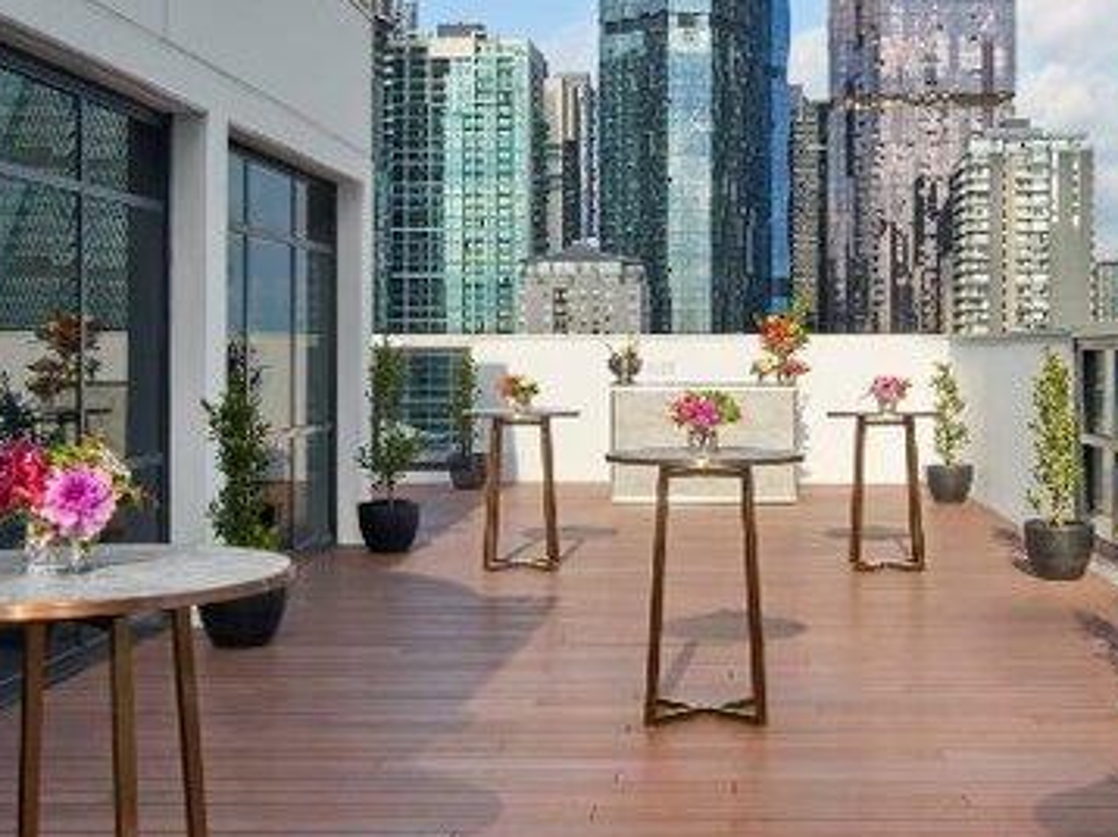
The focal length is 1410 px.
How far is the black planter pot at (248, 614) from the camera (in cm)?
621.1
